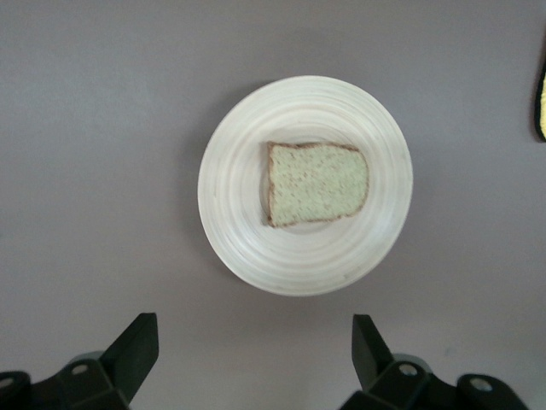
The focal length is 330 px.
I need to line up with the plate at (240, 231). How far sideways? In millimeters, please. left 39 mm
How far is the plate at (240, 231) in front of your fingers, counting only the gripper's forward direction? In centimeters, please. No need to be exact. roughly 30 cm
